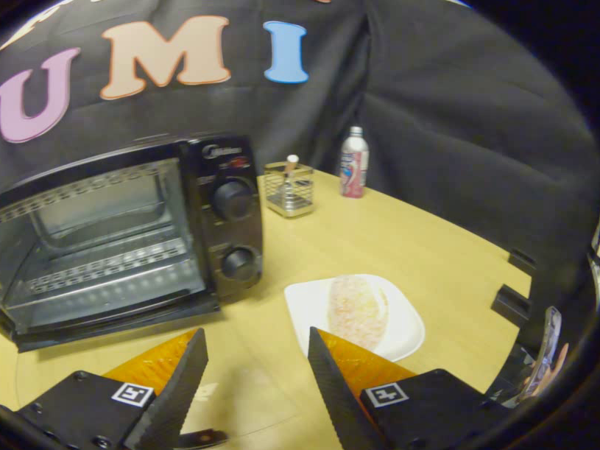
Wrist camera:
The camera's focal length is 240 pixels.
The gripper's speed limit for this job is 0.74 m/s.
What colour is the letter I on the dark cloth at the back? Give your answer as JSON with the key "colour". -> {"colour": "blue"}
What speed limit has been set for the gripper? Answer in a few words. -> 0.74 m/s
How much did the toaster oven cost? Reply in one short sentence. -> The photo can't tell me what the toaster oven cost.
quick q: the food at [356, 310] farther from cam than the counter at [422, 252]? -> No.
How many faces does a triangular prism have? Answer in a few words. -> Five faces
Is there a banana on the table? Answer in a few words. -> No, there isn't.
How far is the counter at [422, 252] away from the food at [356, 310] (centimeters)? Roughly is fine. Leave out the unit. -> 21
